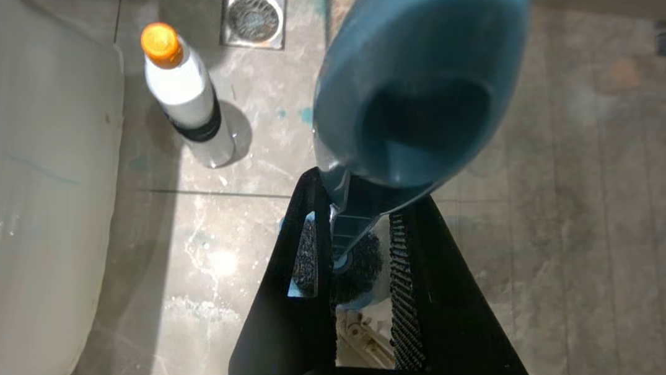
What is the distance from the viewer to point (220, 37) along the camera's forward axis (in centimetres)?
62.8

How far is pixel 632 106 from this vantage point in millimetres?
686

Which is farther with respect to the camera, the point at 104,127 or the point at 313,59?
the point at 313,59

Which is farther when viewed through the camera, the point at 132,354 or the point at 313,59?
the point at 313,59

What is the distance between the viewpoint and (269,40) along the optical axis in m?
0.639

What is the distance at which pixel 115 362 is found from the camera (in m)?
0.516

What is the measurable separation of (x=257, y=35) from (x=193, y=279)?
39.0 cm

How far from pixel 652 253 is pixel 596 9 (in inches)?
16.68

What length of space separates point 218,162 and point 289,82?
0.565ft

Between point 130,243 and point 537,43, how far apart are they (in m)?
0.718

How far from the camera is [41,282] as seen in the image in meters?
0.389

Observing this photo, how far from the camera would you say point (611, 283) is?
0.620 metres

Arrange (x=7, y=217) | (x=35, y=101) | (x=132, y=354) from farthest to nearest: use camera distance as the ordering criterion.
(x=132, y=354), (x=35, y=101), (x=7, y=217)

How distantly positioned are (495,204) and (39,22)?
24.38 inches

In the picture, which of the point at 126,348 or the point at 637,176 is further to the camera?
the point at 637,176

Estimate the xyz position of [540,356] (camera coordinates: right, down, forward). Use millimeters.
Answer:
(307, 250, 585)

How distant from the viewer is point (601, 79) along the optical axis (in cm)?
69.0

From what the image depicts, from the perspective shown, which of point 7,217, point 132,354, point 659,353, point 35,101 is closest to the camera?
point 7,217

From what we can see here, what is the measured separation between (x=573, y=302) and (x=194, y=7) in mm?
747

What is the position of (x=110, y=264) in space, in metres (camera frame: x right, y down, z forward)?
(-0.311, 0.108, 0.539)

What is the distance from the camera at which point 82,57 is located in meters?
0.481

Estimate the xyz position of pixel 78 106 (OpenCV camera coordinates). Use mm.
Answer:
(-304, -97, 464)

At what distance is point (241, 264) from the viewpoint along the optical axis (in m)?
0.566
